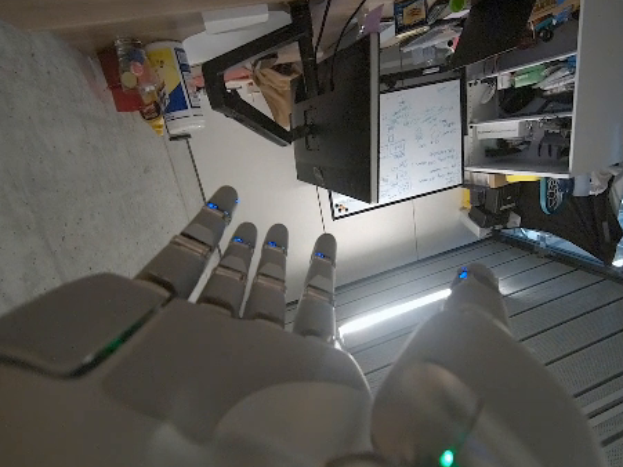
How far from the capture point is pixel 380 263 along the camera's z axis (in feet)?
9.360

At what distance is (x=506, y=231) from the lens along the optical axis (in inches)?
115.56

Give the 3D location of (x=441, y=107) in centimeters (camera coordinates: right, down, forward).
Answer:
(100.2, -89.3, 234.1)

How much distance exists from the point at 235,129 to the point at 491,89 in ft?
6.555

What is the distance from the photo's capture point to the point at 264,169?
2.402 meters

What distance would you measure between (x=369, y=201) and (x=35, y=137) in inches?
26.74

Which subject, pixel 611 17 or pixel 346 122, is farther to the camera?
pixel 611 17

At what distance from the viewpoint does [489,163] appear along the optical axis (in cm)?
240.7

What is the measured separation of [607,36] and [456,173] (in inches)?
43.34

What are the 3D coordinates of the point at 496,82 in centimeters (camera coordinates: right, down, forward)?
(140.3, -105.3, 229.0)

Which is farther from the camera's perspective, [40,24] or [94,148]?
[94,148]

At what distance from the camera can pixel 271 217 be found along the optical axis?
8.200ft

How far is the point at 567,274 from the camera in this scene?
2.275 m

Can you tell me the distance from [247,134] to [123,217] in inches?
64.27

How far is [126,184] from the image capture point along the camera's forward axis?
0.904m

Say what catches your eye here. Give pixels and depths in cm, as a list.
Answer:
- monitor (339, 122): 88.2 cm

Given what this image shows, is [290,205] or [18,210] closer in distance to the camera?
[18,210]

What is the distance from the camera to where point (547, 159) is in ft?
6.814
